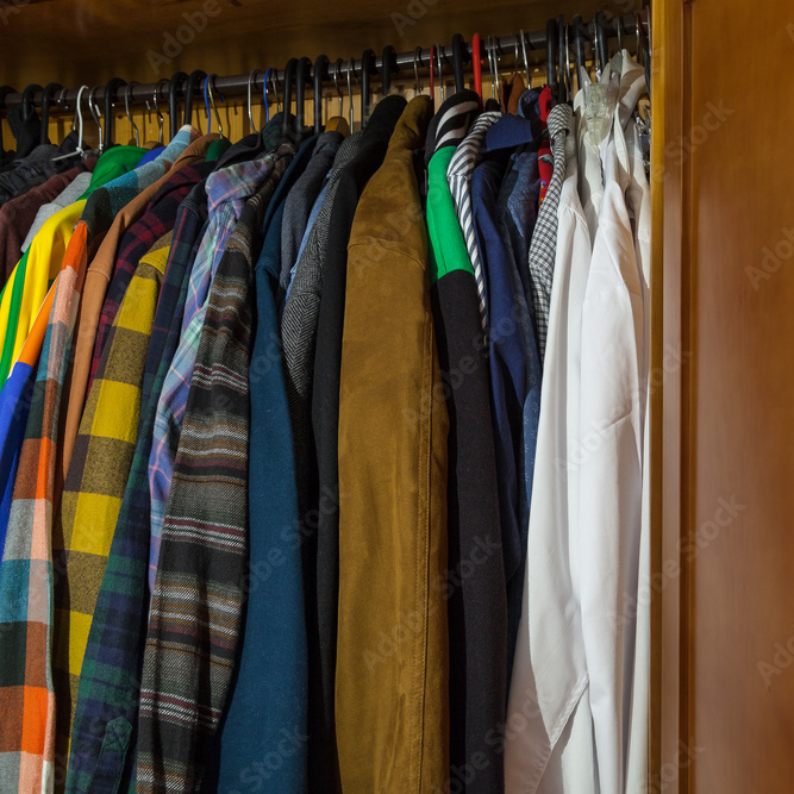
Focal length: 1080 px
point (616, 120) camera depth: 1028 mm
the black plastic hanger at (300, 93) camera depth: 1220 mm
the clothing hanger at (566, 61) camera depth: 1146 mm
the multicolored plaid shirt at (99, 480) camera depth: 982 mm
